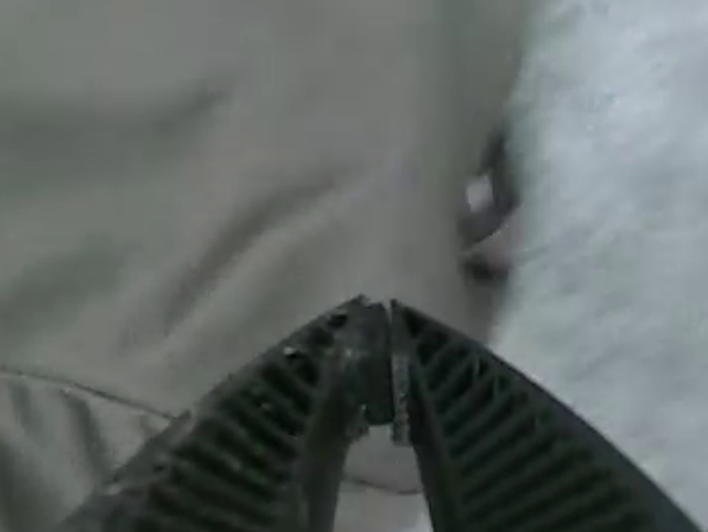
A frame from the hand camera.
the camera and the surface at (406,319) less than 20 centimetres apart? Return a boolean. true
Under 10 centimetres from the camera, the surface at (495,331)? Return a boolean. false
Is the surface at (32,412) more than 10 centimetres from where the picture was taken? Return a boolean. true
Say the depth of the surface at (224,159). 19.6 centimetres
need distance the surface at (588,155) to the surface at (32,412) 13.6 centimetres
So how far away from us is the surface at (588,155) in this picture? 20.8 centimetres
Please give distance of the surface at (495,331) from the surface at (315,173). 5.8 centimetres
